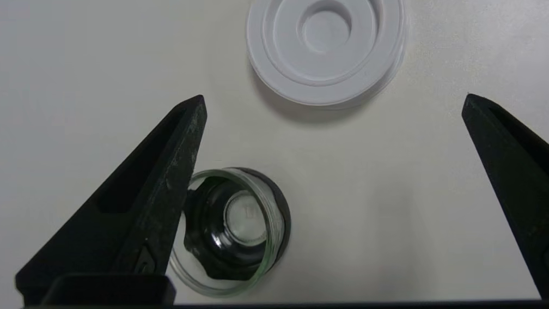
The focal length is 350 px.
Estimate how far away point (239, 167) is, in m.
0.265
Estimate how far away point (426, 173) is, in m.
0.228
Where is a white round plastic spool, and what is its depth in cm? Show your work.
Location: (327, 15)
Edges: (246, 27), (405, 27)
Size in pixels = 405 − 246 = 159 px
Actual size ≈ 10.3 cm
Depth = focal length × actual size ÷ size in pixels = 350 × 10.3 ÷ 159 = 22.7 cm
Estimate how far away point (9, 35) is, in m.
0.361
